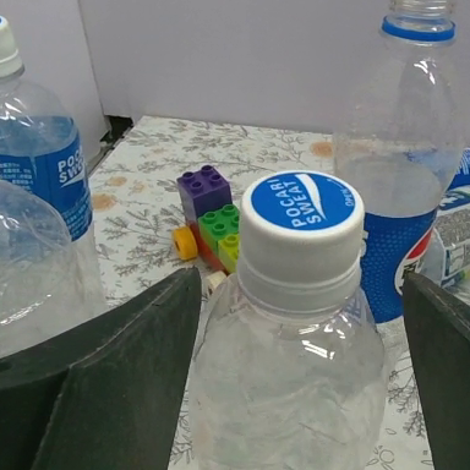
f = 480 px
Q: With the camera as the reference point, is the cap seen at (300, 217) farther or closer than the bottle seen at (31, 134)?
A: closer
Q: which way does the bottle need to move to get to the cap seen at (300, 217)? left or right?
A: right
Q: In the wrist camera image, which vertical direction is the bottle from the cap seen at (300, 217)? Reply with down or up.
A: up
